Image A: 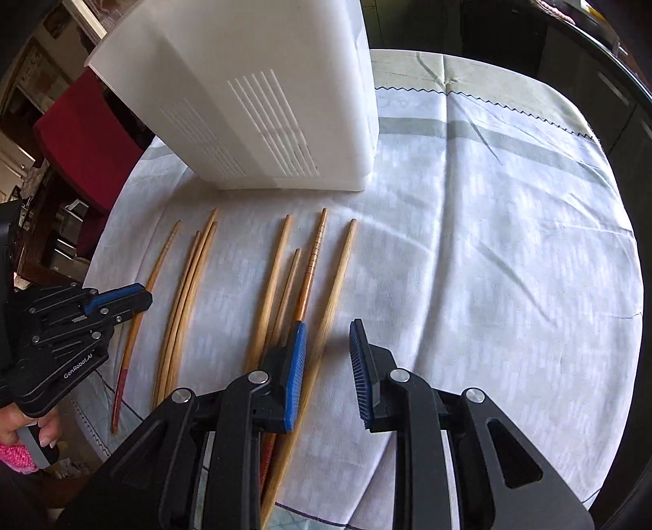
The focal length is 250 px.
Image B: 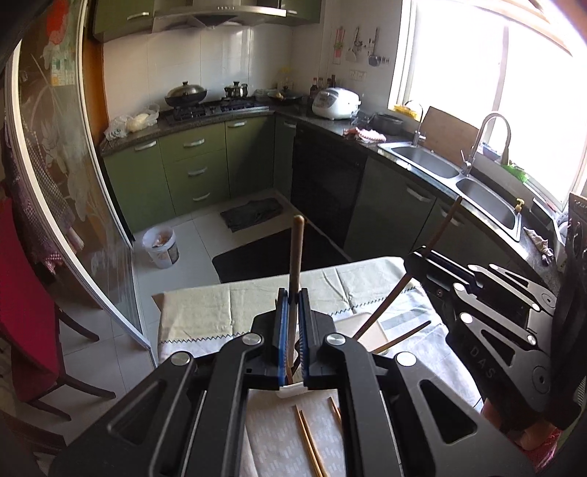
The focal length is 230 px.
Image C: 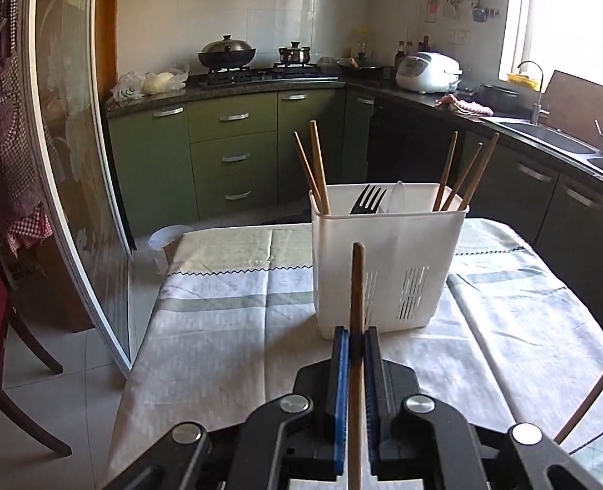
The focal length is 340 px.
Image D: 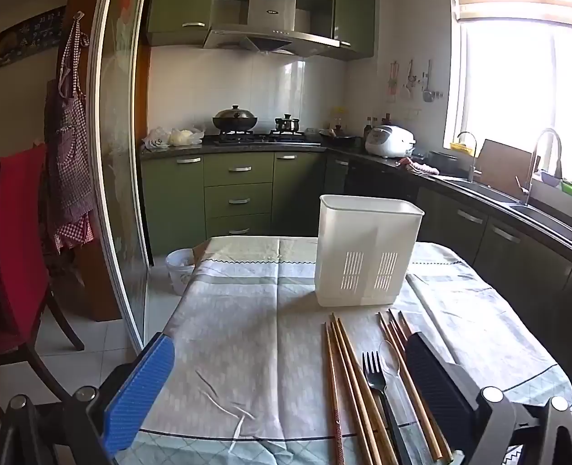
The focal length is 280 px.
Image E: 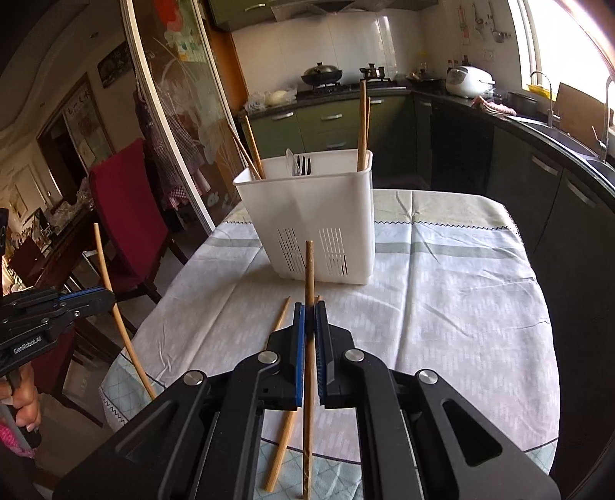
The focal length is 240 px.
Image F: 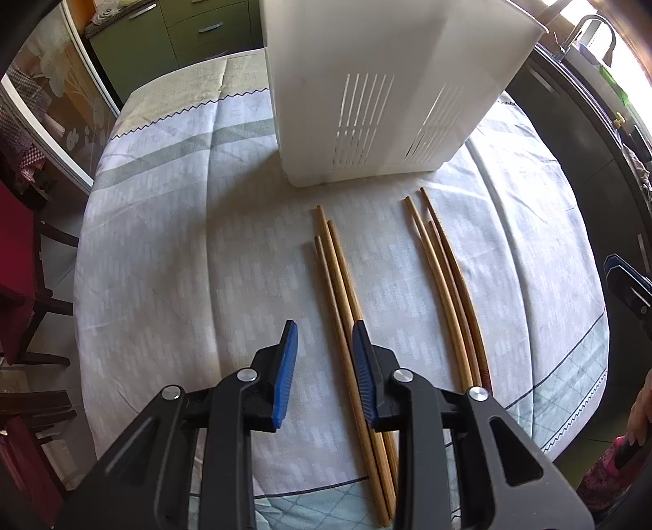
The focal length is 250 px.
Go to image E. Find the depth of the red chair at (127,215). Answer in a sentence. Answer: Looking through the camera, the red chair at (127,215) is about 833mm away.
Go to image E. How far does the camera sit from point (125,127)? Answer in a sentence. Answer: Measured from the camera, point (125,127) is 1830mm away.
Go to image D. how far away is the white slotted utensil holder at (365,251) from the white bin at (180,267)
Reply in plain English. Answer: Straight-line distance, the white bin at (180,267) to the white slotted utensil holder at (365,251): 1363mm.
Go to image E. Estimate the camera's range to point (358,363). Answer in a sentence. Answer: The range from the camera to point (358,363) is 75mm.
